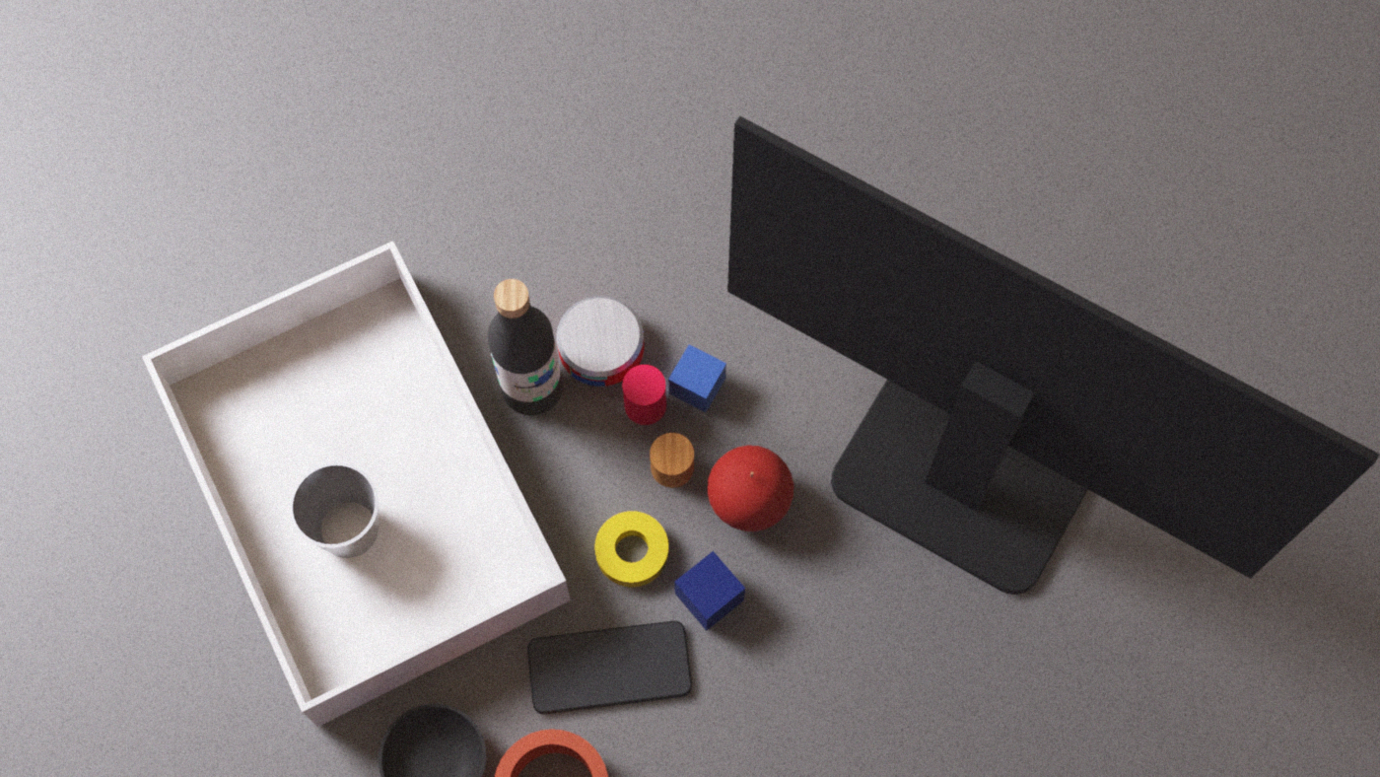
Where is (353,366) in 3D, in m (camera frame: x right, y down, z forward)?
(-0.332, -0.022, 1.887)

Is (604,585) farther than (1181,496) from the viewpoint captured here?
Yes

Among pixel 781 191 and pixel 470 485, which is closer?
pixel 781 191

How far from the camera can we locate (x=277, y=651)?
67.55 inches

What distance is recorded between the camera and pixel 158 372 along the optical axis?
1.830 meters

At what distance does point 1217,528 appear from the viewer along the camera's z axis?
1617mm

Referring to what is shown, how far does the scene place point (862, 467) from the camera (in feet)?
6.045

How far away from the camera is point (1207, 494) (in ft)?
5.154

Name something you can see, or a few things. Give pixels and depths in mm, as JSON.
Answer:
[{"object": "monitor", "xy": [1012, 387], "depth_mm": 1583}]

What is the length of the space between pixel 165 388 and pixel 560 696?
47.8 cm

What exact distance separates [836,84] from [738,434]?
40.0 cm

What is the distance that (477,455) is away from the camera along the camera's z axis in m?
1.855

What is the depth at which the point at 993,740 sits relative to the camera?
5.781 feet

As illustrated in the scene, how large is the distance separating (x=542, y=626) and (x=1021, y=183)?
66.3 centimetres

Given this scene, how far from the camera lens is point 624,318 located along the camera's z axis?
1.869 m

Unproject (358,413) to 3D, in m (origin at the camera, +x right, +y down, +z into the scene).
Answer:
(-0.324, 0.025, 1.870)

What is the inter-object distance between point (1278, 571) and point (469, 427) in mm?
786

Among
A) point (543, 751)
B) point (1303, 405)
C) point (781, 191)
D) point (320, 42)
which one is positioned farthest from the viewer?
point (320, 42)
